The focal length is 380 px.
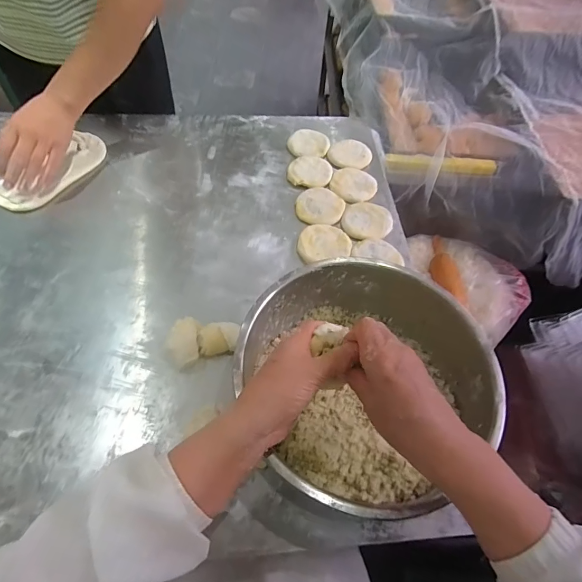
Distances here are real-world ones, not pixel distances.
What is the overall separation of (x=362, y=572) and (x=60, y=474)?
1.286 feet

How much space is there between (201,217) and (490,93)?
2.594ft

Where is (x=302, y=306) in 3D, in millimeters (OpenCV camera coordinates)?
(16, 21, 519)

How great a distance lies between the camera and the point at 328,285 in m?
0.51

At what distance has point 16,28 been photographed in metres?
0.69

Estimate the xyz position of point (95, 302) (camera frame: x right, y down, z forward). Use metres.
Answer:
(-0.285, 0.017, 0.553)

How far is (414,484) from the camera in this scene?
1.231ft

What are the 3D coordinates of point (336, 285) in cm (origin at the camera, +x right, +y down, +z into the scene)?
(6.2, -0.7, 51.7)

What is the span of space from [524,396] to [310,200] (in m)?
0.71

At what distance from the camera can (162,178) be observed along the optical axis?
0.71 meters

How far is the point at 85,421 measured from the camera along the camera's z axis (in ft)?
1.53

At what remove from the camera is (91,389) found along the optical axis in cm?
48.4

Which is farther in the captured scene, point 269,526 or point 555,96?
point 555,96

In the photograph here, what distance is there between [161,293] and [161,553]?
0.38m

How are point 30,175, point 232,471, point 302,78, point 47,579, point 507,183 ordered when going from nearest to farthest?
point 47,579
point 232,471
point 30,175
point 507,183
point 302,78

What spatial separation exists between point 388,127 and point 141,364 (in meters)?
0.72

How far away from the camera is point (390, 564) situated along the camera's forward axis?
2.869 ft

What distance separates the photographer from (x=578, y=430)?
74.6 cm

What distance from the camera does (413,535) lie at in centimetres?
42.2

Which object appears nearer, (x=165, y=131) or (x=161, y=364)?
(x=161, y=364)

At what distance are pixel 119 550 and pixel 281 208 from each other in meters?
0.55

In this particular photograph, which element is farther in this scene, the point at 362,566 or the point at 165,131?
the point at 165,131

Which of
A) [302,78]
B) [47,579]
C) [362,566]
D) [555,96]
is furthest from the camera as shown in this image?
[302,78]
